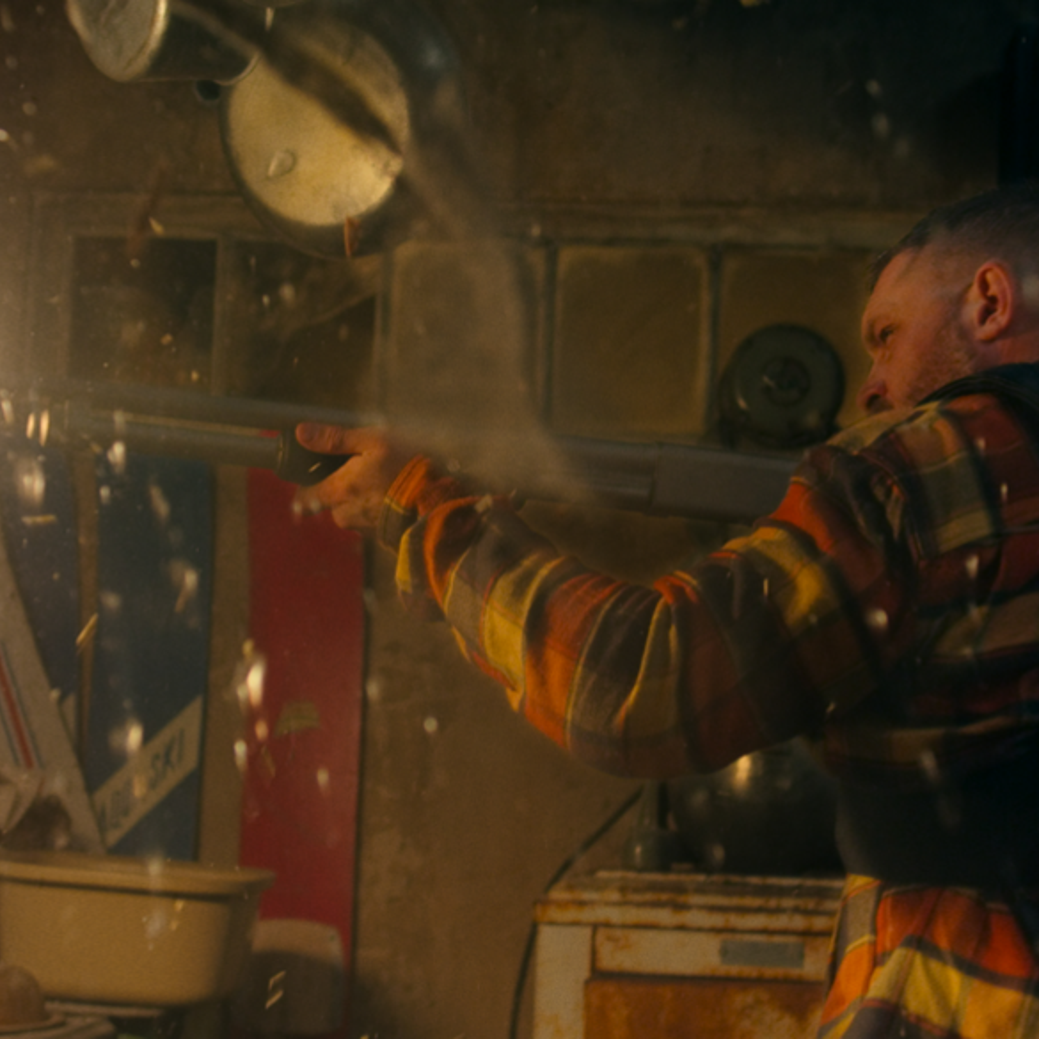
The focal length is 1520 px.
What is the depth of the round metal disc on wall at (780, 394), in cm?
349.8
